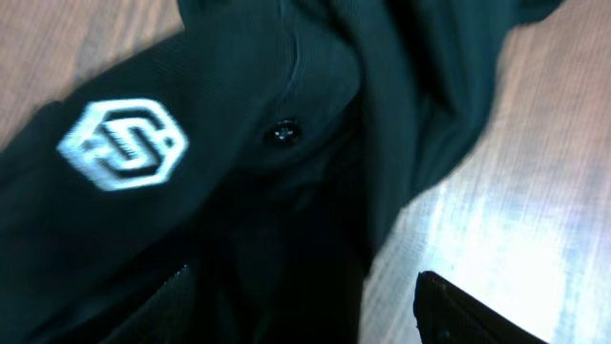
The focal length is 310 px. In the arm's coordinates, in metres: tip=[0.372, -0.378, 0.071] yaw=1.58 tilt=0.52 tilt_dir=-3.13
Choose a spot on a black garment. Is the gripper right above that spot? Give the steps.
Black garment: at (265, 216)
Spot straight below the gripper: (304, 246)
Gap right in the image ≈ -0.021 m
Gap up in the image ≈ 0.015 m
Image right, in the arm's axes = (cos(yaw), sin(yaw)) = (cos(1.58), sin(1.58)) = (-0.009, 1.000)
Image up, in the arm's axes = (-sin(yaw), cos(yaw)) = (-1.000, -0.009)
Move = gap right × image right + gap up × image up = -0.021 × (-0.009, 1.000) + 0.015 × (-1.000, -0.009) = (-0.015, -0.021) m
Target = tip + move = (0.372, -0.378) + (-0.015, -0.021) = (0.357, -0.399) m
Length of the move = √((-0.015)² + (-0.021)²) = 0.026 m
Lined up (within 0.02 m)? 0.026 ≥ 0.02, so no
